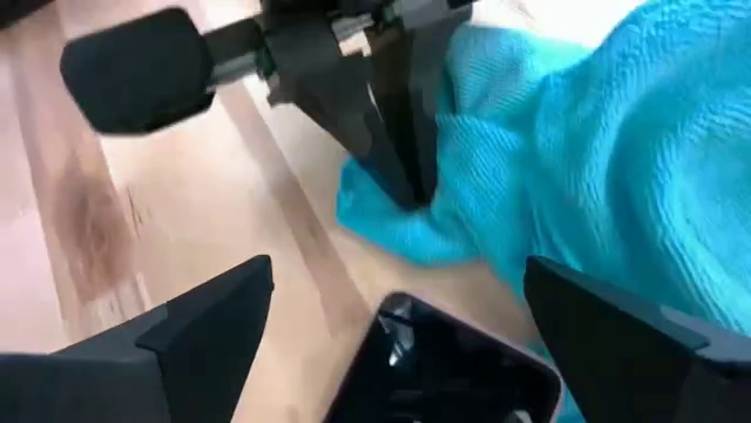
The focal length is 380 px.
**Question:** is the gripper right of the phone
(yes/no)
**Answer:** no

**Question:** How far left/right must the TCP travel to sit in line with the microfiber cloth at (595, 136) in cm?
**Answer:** 6.3cm right

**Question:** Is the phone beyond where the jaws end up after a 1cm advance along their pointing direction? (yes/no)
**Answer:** yes

